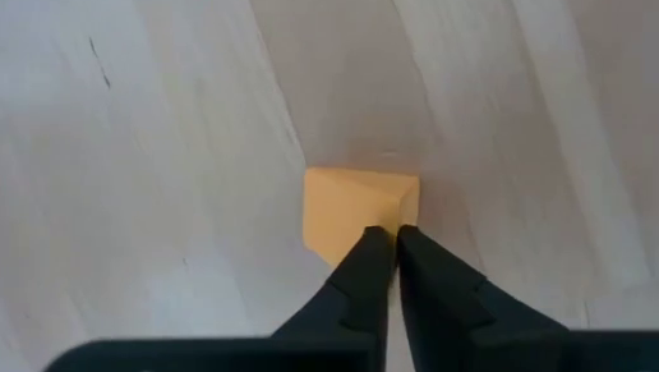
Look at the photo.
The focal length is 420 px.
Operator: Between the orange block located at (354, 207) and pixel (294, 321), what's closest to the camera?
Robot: pixel (294, 321)
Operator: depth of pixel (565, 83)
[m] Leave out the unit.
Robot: 0.112
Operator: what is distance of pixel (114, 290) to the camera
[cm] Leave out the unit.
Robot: 18.6
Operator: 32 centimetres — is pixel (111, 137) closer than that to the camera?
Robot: Yep
